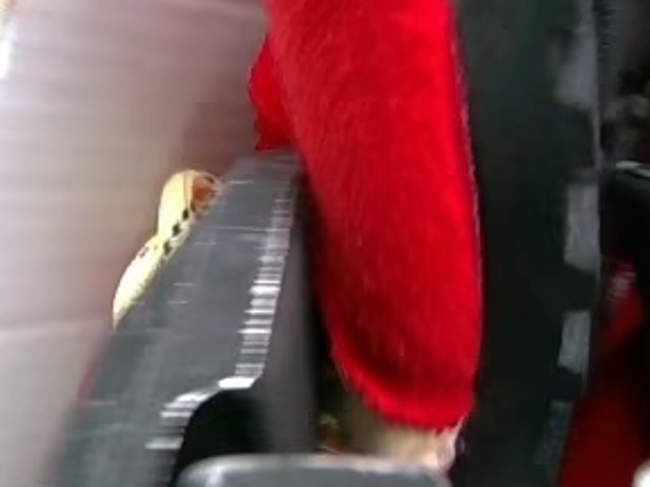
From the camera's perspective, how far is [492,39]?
7.0cm

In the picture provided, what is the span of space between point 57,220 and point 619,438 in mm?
79

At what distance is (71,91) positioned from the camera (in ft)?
0.383

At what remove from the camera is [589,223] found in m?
0.076

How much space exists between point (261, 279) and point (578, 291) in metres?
0.029

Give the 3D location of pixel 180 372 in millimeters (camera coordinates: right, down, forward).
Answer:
(-10, 9, 64)

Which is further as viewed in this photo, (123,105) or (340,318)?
(123,105)

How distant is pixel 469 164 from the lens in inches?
2.89

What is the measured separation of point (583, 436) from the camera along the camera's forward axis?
3.56 inches

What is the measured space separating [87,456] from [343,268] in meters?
0.027

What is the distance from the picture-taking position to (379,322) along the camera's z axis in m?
0.078

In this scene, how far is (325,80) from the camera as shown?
2.91 inches

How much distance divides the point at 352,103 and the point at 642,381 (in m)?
0.043

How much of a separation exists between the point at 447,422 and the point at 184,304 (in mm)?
26

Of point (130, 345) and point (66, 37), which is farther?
point (66, 37)

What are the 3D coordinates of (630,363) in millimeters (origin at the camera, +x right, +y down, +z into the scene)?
(32, 12, 92)

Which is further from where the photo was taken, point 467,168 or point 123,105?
point 123,105

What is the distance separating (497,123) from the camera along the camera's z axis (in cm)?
7.2

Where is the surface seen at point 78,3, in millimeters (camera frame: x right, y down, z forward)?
(-30, -29, 109)

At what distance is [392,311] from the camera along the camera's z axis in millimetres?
77
